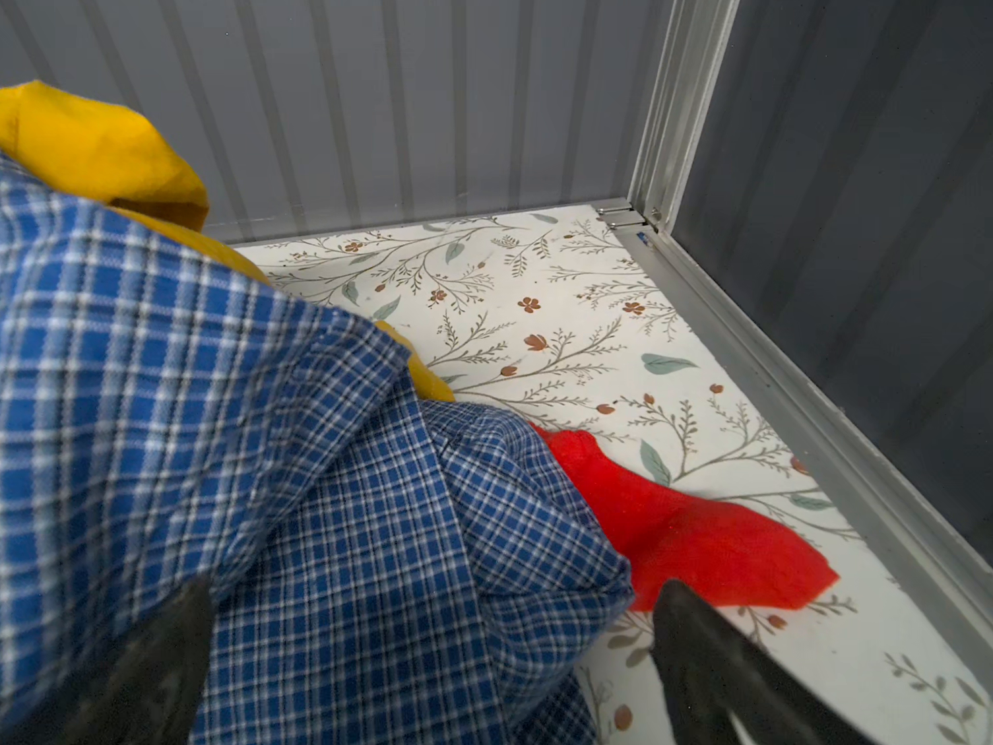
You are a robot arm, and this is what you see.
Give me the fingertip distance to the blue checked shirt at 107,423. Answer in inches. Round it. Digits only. 3
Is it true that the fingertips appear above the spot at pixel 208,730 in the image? yes
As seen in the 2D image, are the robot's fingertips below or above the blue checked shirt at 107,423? below
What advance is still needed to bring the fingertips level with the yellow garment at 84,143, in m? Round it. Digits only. 0.09
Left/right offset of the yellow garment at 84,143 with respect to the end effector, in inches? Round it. 4 to the left
